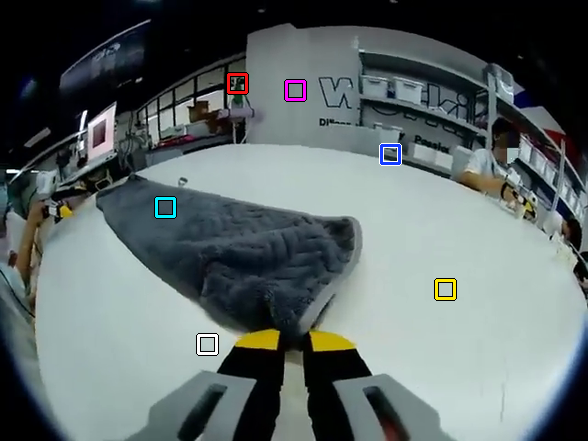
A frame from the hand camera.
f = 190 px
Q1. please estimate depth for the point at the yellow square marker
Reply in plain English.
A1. Close to 151mm.

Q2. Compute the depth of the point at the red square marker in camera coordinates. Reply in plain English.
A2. It's roughly 2057mm from the lens.

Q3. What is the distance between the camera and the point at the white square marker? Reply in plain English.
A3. About 112mm from the camera.

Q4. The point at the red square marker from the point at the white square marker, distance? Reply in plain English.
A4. roughly 3076mm

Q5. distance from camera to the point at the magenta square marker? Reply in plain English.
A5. Its depth is about 2101mm.

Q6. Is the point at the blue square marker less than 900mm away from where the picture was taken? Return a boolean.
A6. False

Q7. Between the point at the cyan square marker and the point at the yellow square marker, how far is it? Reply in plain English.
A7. That's roughly 406mm.

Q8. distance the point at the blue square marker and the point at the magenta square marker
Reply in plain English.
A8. Looks like 1565mm.

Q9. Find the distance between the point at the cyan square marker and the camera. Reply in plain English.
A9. The camera is 271mm from the point at the cyan square marker.

